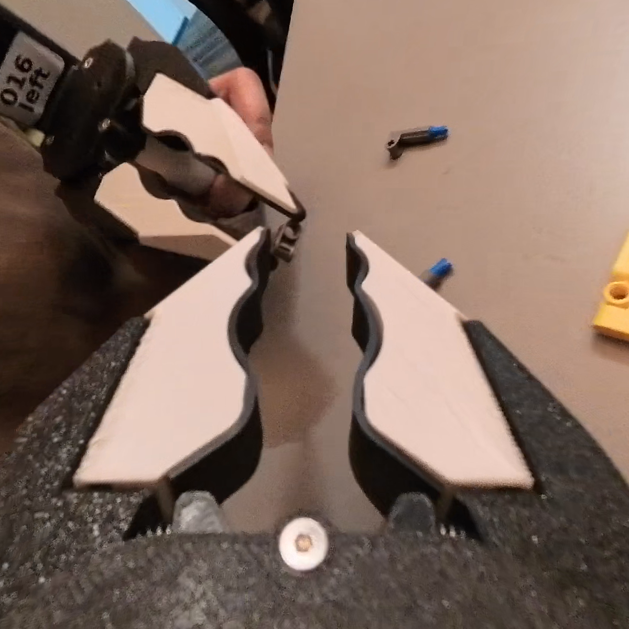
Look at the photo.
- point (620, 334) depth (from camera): 13 cm.
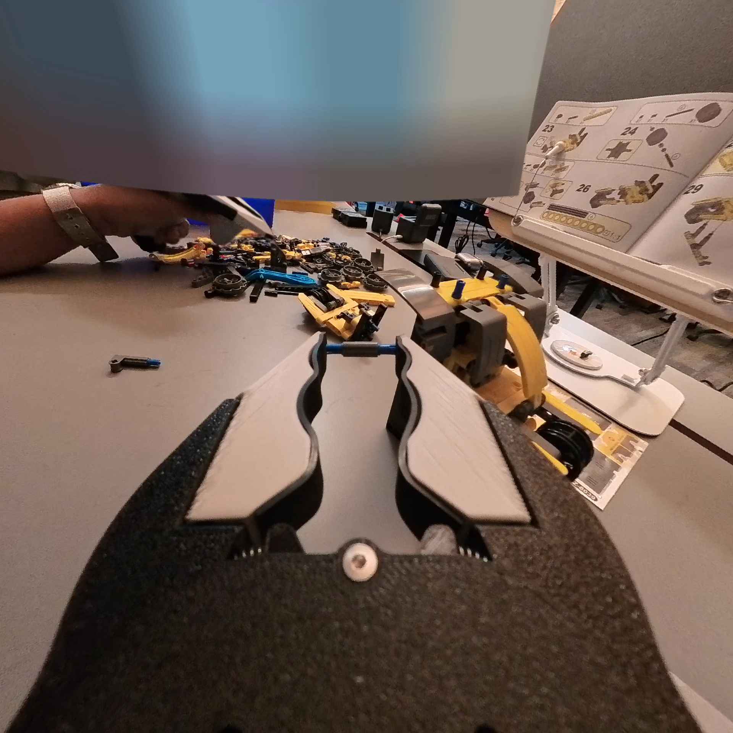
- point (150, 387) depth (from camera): 24 cm.
